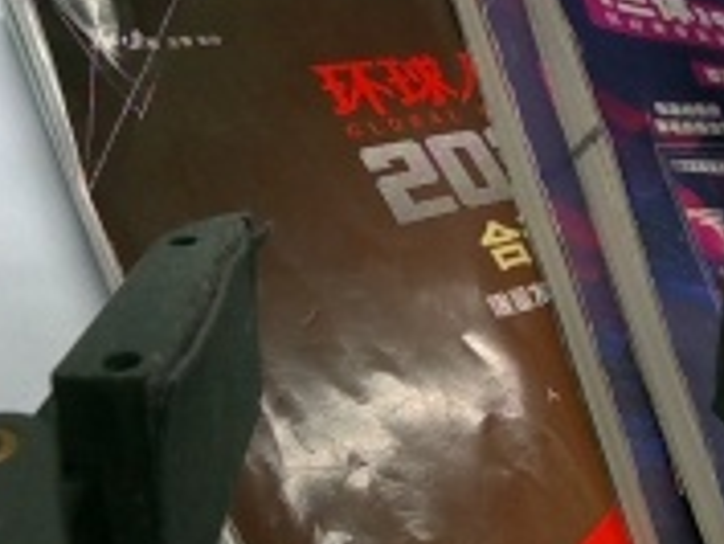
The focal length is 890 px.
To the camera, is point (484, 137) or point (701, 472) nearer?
point (701, 472)

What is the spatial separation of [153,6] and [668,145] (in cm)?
13.9

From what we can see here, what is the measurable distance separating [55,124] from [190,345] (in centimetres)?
12.4

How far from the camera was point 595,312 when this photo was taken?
8.04 inches

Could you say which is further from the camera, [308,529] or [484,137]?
[484,137]

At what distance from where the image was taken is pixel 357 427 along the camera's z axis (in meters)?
0.176

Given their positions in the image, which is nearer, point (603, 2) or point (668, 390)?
point (668, 390)

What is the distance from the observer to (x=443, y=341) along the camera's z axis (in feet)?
0.639

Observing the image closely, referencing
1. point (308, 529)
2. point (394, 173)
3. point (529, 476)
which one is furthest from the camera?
point (394, 173)

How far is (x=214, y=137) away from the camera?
202 millimetres

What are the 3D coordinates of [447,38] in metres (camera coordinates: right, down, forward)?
(0.025, -0.068, 0.254)

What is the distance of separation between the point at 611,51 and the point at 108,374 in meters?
0.213

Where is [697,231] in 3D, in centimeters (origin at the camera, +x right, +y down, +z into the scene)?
(8.5, -1.0, 22.0)

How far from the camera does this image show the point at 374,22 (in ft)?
0.807

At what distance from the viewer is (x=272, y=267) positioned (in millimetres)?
189

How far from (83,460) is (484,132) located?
0.595ft

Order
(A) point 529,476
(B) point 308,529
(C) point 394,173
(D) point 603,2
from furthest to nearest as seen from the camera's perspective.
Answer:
(D) point 603,2 → (C) point 394,173 → (A) point 529,476 → (B) point 308,529

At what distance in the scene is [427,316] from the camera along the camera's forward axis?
196mm

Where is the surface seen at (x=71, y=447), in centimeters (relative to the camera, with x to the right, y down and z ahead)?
(-2.2, 1.3, 7.1)

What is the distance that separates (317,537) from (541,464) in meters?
0.053

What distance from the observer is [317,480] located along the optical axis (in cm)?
16.7

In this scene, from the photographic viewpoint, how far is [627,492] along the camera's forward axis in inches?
7.32

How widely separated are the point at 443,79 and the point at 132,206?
10.0 cm
